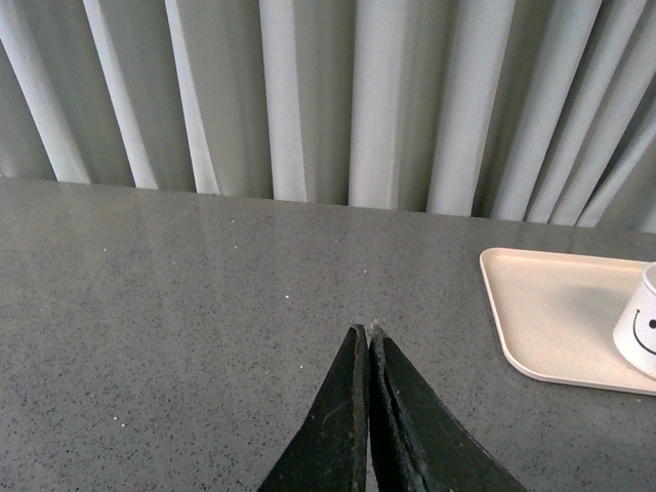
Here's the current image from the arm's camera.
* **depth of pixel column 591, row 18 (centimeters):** 45.9
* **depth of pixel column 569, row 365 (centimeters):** 39.3
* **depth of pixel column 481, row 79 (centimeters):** 52.3
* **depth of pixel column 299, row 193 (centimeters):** 67.7
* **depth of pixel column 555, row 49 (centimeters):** 49.0
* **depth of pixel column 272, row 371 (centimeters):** 38.0
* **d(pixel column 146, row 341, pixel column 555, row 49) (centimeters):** 57.3
